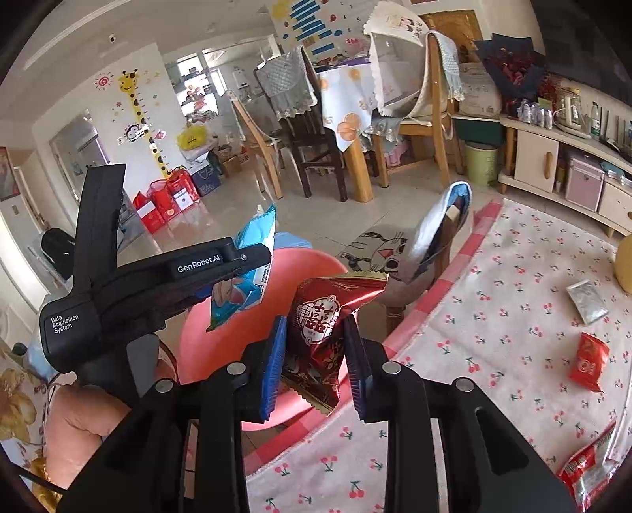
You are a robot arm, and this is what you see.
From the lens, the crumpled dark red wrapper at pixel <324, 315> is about 0.110 m away.
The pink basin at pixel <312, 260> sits 0.305 m from the camera.
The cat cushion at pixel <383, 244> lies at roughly 0.642 m from the camera.
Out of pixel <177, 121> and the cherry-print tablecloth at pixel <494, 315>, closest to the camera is the cherry-print tablecloth at pixel <494, 315>.
